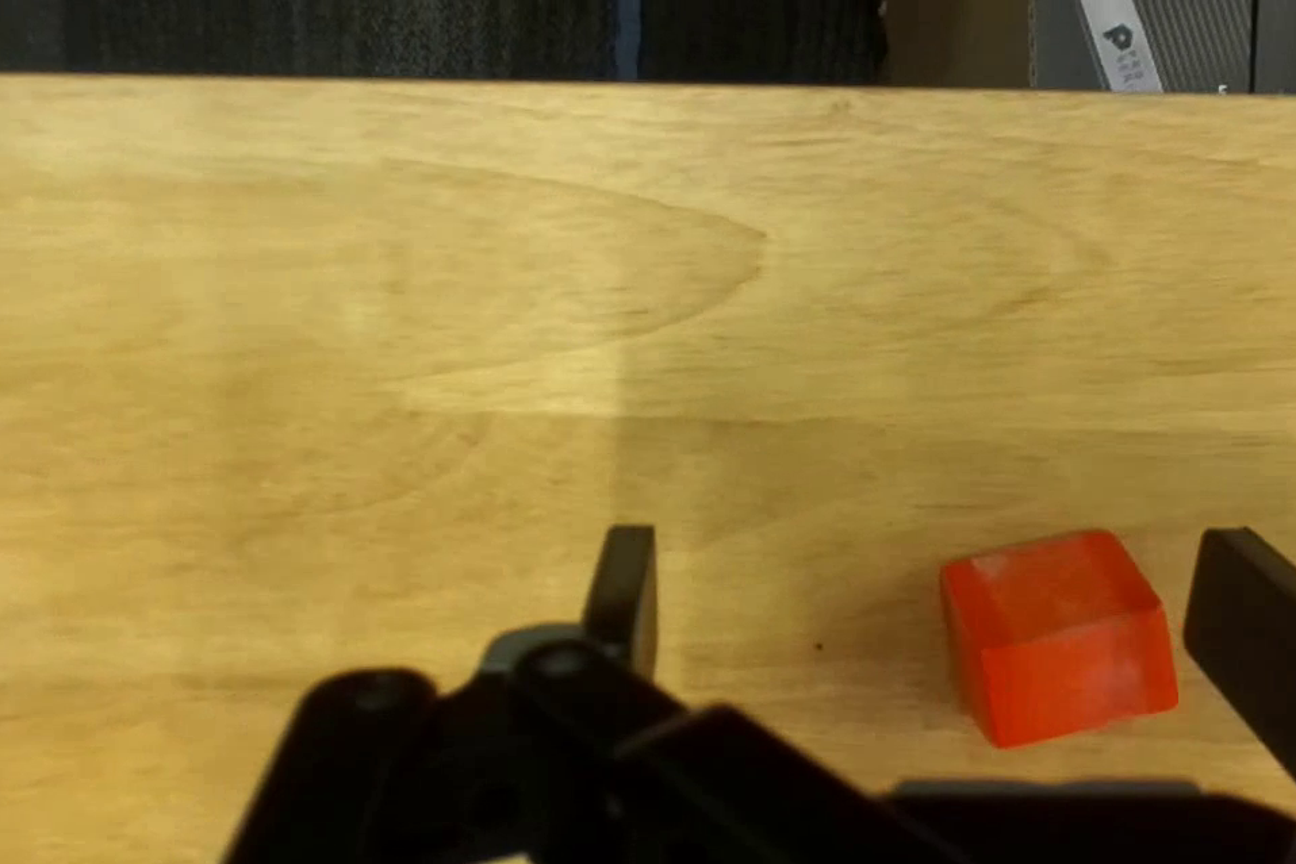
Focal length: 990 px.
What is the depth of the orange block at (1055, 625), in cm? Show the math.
Physical size: about 4.2 cm
Edge pixels: (1036, 540), (1080, 729)
Size in pixels = sqrt((1080 - 1036)^2 + (729 - 540)^2) = 194 px
Distance = focal length * physical size / size in pixels = 990 * 4.2 / 194 = 21.4 cm
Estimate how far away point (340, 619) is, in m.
0.246
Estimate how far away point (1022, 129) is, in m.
0.215
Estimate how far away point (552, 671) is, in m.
0.111
